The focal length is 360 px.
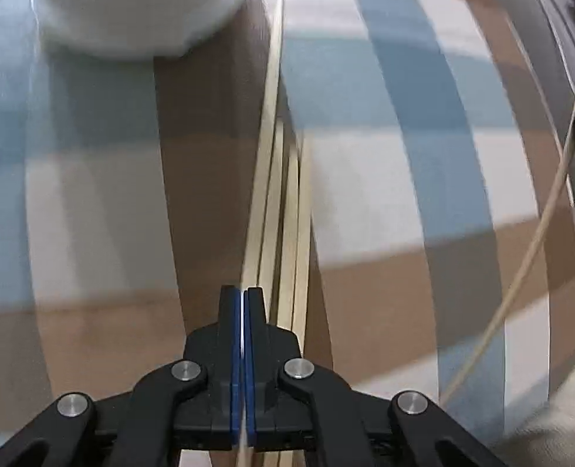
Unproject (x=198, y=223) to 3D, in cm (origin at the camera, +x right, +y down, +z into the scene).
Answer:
(-3.6, -0.4, 14.2)

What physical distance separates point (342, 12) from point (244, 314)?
0.575 feet

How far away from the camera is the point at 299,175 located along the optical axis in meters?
0.158

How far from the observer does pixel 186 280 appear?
0.452ft

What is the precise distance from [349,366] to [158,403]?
0.353 ft

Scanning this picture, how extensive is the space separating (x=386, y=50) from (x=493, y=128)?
9.1 cm

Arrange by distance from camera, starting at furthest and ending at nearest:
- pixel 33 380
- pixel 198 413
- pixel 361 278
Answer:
1. pixel 361 278
2. pixel 33 380
3. pixel 198 413

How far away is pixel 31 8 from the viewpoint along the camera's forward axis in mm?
125

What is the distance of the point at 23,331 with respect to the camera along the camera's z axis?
0.114 m

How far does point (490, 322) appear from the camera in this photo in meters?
0.186

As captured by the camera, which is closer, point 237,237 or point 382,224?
point 237,237

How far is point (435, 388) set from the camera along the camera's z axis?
169mm

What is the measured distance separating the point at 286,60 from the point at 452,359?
17.8cm

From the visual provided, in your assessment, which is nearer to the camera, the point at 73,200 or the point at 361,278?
the point at 73,200

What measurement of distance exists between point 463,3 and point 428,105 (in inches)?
5.26

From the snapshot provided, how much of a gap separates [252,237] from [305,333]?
4.7 centimetres

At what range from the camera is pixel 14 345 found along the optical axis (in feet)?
0.366

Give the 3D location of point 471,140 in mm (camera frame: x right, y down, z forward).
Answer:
(115, -54, 198)

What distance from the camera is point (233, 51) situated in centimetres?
15.6

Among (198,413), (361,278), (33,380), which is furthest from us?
(361,278)

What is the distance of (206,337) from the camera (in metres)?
0.095

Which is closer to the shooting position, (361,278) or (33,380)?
(33,380)

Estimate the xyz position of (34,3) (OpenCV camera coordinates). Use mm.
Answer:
(-122, -114, 119)
